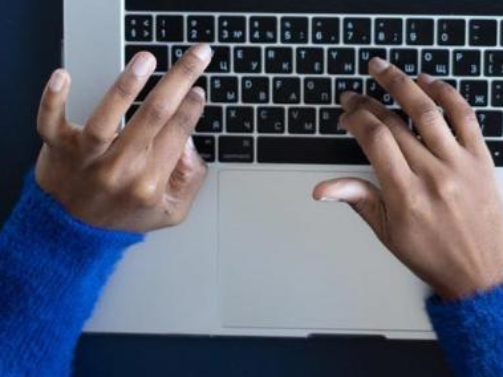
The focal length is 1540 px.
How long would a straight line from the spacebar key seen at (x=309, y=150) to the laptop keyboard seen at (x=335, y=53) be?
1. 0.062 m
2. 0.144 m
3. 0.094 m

1.

